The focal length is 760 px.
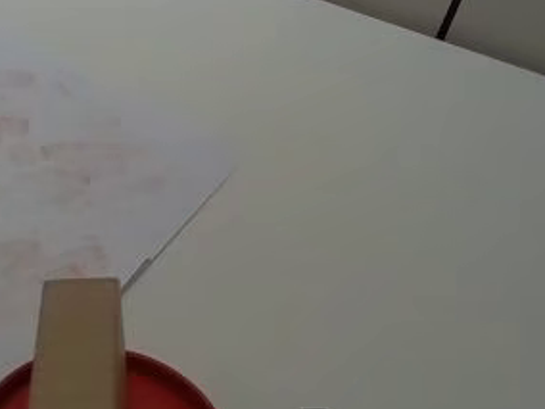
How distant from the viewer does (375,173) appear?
1.092 feet

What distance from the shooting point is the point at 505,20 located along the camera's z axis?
1.496 feet

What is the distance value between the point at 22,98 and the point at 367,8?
24.0cm

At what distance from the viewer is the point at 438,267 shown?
30.2cm

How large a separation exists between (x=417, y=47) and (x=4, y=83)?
0.756ft

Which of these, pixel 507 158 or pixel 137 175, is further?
pixel 507 158

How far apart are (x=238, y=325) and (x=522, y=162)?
185 mm

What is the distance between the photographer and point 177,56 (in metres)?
0.359

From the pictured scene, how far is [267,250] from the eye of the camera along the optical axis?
0.924ft

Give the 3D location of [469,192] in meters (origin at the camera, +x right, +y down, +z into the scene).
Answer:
(0.083, -0.004, 0.342)

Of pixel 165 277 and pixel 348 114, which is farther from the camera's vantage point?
pixel 348 114

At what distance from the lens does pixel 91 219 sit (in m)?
0.265

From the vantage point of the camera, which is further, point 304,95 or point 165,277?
point 304,95

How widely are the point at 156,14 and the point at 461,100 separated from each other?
0.523ft

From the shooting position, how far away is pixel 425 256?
30.5cm

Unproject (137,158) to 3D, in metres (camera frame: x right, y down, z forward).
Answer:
(-0.054, -0.018, 0.296)

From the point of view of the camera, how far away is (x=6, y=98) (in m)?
0.299

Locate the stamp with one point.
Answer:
(75, 398)
